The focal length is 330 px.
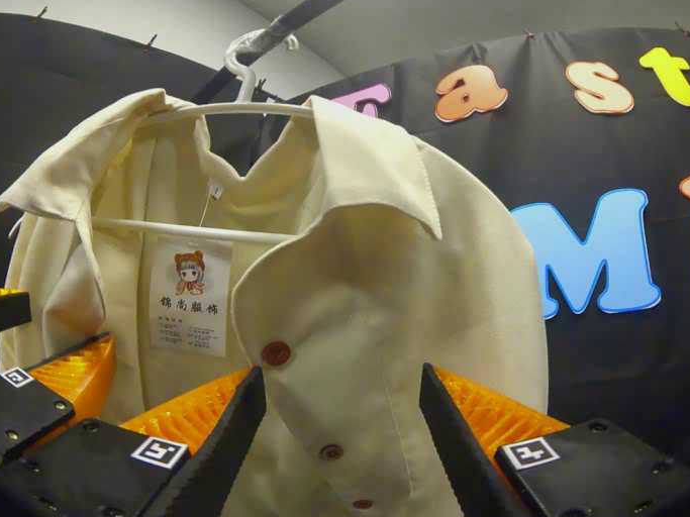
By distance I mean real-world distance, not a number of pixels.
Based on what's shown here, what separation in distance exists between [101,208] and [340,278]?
173 millimetres

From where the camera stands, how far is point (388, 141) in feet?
0.519

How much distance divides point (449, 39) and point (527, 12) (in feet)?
2.406

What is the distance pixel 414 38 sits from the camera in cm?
198.5

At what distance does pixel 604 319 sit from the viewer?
506 millimetres

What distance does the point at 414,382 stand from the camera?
170 millimetres

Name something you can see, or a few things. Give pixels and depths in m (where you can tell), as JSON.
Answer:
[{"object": "cream shirt", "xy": [364, 287], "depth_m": 0.167}, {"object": "white hanger", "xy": [198, 231]}]

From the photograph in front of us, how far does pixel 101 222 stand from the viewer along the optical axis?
6.64 inches

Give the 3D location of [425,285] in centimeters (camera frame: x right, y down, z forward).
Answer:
(4.3, 1.7, 16.8)

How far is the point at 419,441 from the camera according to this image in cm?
16.9

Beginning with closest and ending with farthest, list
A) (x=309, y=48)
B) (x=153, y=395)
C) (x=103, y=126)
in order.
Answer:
(x=103, y=126) < (x=153, y=395) < (x=309, y=48)

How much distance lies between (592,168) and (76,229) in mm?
868

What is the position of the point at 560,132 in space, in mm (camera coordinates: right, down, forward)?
(542, -344, 624)

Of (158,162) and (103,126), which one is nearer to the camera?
(103,126)

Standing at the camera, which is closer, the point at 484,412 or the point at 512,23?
the point at 484,412

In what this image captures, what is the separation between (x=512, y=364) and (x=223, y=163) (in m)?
0.224

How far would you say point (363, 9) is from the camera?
1710 mm

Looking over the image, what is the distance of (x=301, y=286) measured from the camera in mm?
156
